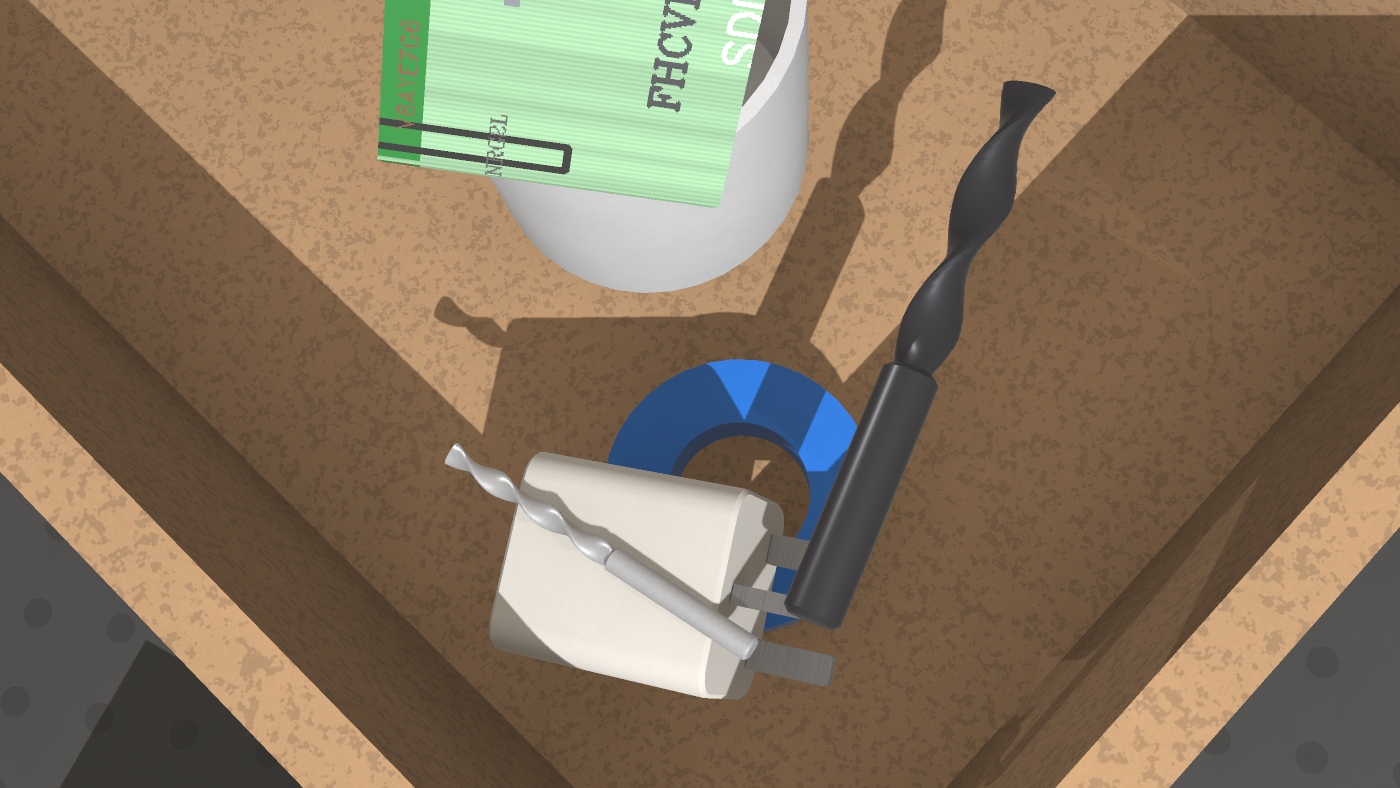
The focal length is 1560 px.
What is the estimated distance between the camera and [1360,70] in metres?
0.344

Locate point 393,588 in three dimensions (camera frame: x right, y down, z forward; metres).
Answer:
(-0.072, 0.046, 0.368)

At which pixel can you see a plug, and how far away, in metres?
(671, 541), 0.305 metres

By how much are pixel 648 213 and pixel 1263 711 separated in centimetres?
17.9

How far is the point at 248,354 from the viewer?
1.250 ft

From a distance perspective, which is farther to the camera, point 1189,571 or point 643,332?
point 643,332

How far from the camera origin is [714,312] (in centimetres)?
37.5

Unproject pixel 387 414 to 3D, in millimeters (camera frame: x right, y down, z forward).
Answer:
(-75, 5, 376)

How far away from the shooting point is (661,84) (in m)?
0.194

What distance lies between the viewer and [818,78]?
0.384 metres

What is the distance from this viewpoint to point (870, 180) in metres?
0.378

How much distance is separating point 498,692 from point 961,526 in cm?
11.4

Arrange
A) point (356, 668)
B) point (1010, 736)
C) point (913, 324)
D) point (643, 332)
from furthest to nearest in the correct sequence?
point (643, 332), point (1010, 736), point (913, 324), point (356, 668)

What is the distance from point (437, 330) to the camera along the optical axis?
379 millimetres

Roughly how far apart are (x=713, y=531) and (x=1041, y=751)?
0.241 ft

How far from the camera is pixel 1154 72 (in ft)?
1.240

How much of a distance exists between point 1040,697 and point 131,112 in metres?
0.264

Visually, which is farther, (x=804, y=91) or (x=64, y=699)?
(x=64, y=699)
